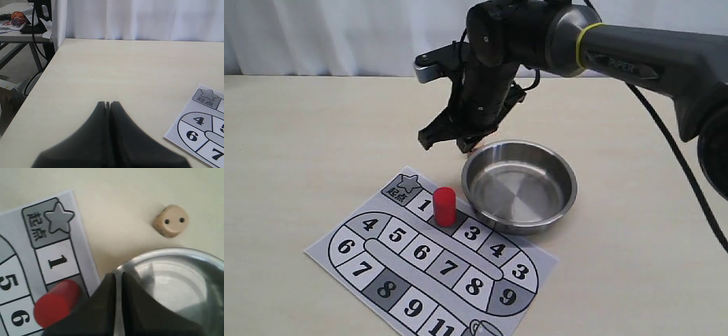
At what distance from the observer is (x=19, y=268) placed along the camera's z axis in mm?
217

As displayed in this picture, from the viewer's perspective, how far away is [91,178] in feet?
0.703

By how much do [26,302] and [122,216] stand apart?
0.534 feet

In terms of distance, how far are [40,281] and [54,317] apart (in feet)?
0.232

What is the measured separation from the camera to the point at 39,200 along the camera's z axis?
214mm

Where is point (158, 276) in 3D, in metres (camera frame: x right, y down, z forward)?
(0.056, 0.038, 0.210)

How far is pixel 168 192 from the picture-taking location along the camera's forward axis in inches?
8.48

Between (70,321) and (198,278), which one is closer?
(70,321)

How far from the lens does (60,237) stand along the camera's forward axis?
216mm

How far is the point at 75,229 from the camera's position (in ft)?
0.707

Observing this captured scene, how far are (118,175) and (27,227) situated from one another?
13.0 cm

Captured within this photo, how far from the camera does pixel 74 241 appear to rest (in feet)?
0.709

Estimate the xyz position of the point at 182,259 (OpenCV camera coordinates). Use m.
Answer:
(0.081, 0.017, 0.198)

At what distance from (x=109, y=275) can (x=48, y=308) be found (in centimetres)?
8.5

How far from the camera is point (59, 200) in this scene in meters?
0.214

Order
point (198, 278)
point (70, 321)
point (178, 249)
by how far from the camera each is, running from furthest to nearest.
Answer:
point (198, 278) > point (178, 249) > point (70, 321)

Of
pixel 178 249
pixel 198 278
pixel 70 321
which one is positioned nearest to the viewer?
pixel 70 321

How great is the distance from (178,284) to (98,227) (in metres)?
0.122

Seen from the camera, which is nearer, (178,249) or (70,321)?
(70,321)

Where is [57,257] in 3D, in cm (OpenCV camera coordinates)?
(-6.7, 1.6, 21.7)

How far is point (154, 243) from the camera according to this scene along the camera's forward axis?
0.712 ft

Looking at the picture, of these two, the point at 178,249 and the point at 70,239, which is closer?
the point at 178,249

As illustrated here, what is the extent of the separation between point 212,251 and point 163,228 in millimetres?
78
